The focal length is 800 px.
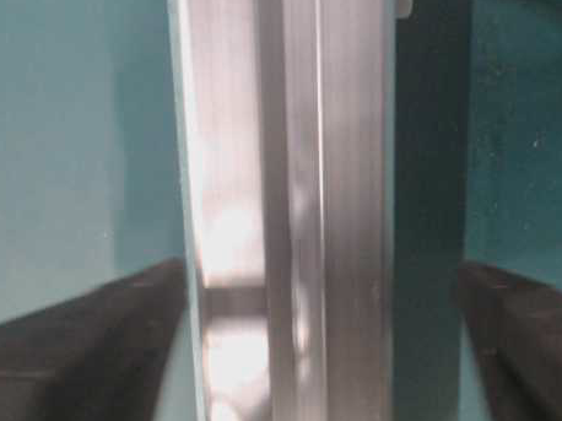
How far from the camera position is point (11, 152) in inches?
6.88

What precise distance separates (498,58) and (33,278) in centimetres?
11.3

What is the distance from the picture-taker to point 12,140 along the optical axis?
17.4 cm

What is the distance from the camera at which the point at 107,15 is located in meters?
0.166

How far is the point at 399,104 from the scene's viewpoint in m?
0.170

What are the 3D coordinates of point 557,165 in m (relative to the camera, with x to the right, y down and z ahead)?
(0.060, -0.010, 0.172)

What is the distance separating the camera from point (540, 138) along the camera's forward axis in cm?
17.0

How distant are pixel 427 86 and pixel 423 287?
46 millimetres

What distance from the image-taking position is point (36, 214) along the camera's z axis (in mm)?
179

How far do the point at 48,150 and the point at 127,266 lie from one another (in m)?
0.031

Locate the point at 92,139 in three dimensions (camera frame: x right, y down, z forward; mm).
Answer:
(-40, -15, 173)

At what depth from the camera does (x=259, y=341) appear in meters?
0.156

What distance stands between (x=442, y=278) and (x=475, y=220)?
1.5 cm

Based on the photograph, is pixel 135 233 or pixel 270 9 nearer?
pixel 270 9

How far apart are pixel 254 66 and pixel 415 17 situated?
0.039 meters

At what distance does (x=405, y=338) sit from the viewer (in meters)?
0.185

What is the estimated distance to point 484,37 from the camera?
0.165 meters

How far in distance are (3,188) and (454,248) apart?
0.101m

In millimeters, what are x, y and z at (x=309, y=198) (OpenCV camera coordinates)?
(6, -2, 154)
